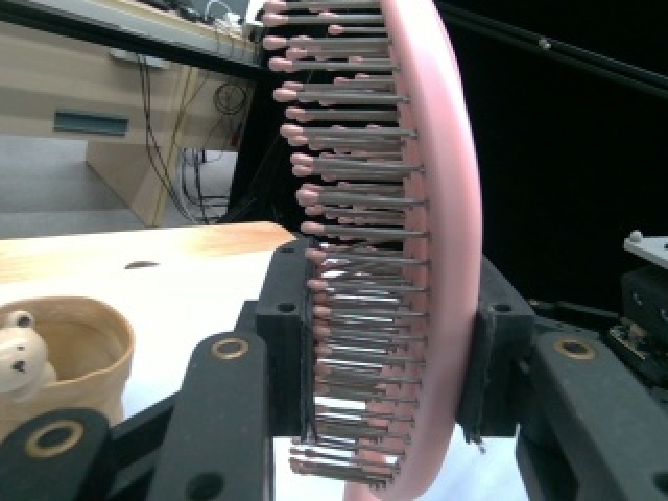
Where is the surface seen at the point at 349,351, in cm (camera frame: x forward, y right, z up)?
(9.1, 0.3, -2.0)

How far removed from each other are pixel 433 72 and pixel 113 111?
1.53m

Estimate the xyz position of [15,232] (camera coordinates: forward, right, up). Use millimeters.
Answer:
(1358, -979, 55)

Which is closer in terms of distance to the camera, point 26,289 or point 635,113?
point 26,289

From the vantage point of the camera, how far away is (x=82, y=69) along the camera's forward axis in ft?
4.08

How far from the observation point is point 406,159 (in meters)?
0.08

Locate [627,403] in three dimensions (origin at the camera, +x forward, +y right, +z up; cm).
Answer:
(5.9, 3.8, -2.0)

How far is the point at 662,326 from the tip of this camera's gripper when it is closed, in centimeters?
19.8

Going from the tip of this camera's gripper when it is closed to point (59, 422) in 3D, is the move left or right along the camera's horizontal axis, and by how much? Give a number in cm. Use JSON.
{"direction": "left", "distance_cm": 4.4}

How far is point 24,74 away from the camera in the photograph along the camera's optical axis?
115.6cm

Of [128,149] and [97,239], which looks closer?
[97,239]

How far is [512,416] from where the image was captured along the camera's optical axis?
80 mm

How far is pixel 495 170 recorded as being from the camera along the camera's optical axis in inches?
45.20

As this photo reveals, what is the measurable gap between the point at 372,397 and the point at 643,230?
1.08 meters

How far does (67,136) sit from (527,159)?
4.215ft

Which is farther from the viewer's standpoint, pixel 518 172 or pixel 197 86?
pixel 197 86

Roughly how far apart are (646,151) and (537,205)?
0.24m

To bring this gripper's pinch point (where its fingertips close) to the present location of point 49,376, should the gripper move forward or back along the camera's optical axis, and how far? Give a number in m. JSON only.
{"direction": "forward", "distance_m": 0.088}

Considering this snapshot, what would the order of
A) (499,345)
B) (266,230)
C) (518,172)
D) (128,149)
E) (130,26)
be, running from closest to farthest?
(499,345) < (266,230) < (518,172) < (130,26) < (128,149)

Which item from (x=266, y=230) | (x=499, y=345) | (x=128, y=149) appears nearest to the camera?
(x=499, y=345)

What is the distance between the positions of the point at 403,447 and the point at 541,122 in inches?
44.37

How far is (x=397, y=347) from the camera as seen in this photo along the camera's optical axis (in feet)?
0.29

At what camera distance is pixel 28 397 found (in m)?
0.19

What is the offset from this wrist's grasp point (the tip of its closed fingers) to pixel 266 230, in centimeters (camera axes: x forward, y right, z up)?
(53.1, -10.5, 3.5)

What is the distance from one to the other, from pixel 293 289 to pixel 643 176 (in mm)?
1083

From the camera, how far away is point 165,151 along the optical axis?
1.57 meters

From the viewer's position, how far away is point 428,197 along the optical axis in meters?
0.07
